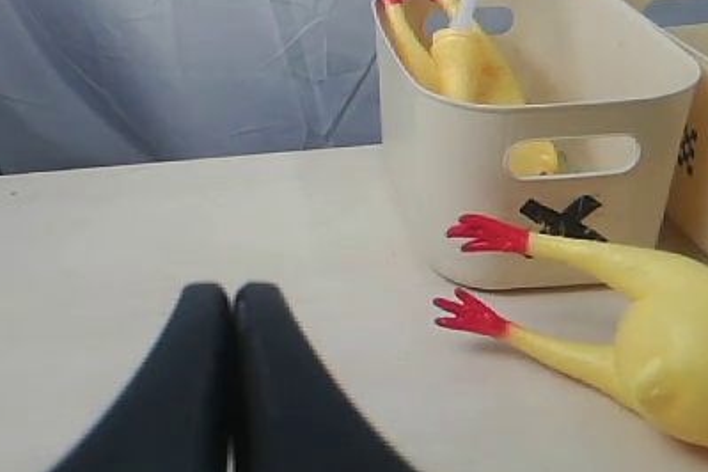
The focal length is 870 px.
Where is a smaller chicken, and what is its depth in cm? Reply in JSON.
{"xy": [698, 359], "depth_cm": 42.1}
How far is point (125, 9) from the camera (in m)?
0.911
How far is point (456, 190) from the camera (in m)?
0.554
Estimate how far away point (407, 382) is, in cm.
51.9
